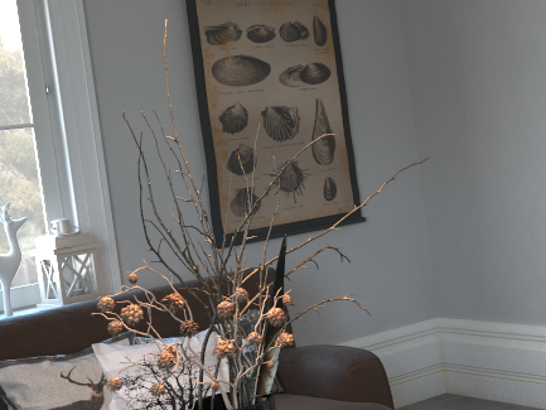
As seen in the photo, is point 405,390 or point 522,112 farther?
point 405,390

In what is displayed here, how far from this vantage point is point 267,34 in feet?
15.7

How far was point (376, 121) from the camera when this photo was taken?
16.9 feet

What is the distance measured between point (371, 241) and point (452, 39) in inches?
38.9

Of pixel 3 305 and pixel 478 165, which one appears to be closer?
pixel 3 305

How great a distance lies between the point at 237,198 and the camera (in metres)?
4.71

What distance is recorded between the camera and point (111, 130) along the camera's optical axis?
14.6ft

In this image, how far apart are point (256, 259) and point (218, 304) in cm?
252

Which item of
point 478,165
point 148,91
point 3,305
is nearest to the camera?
point 3,305

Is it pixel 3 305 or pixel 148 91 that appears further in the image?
pixel 148 91

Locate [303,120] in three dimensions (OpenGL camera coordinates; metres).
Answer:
(0.13, 0.37, -4.89)

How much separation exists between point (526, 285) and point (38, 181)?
208 cm

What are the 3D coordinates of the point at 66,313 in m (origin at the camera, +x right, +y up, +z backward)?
(-0.67, -0.35, -3.72)

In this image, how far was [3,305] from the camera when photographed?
4.25m

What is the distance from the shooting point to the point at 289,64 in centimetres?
486

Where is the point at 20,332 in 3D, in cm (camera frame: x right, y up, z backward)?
(-79, -40, -362)

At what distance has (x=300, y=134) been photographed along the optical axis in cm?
488

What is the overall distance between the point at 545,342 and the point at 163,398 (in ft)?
6.36

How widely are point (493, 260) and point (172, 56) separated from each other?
1.67m

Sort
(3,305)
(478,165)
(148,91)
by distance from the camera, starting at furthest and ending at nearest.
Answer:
(478,165)
(148,91)
(3,305)

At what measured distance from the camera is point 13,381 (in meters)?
3.38

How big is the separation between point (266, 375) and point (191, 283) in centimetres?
169

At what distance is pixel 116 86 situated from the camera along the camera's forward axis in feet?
14.7
